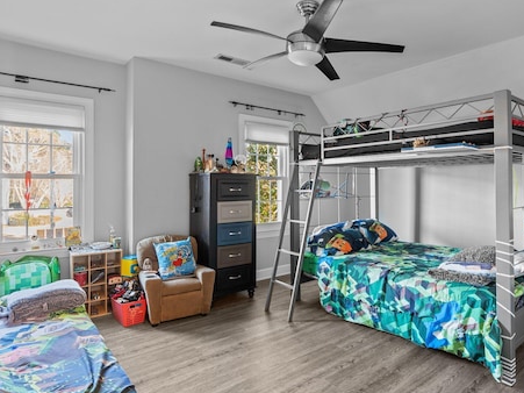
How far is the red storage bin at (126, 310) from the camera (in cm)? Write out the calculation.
Opposite edges: (112, 312), (146, 312)
True span ≈ 32.1 cm
Span in pixels = 146 - 112 = 34 px
Focal length ≈ 360 px
Depth = focal length × true span / span in pixels = 360 × 32.1 / 34 = 339.9 cm
